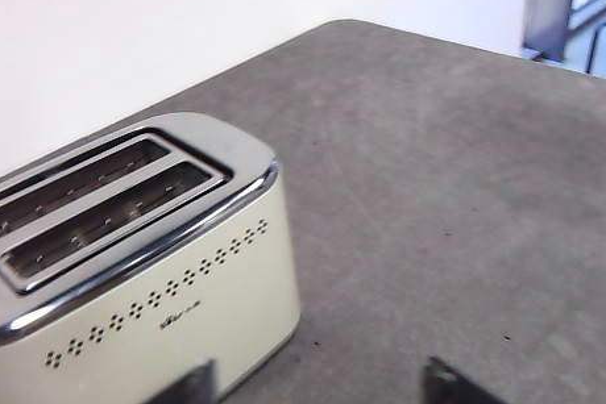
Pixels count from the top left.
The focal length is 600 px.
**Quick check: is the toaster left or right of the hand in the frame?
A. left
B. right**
A

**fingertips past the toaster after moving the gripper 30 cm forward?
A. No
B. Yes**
B

